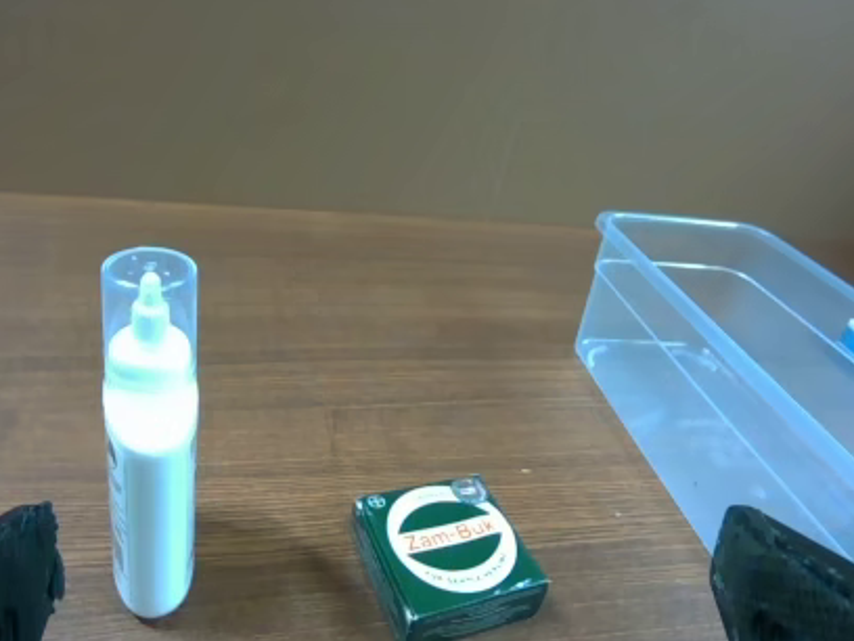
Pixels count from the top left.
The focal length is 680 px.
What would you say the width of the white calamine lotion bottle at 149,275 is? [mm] about 27 mm
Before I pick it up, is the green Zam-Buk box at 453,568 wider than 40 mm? yes
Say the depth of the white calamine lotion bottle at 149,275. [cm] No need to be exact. about 21 cm
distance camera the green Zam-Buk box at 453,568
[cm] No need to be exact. about 27 cm
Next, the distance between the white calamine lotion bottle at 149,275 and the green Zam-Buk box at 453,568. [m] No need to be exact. about 0.16 m
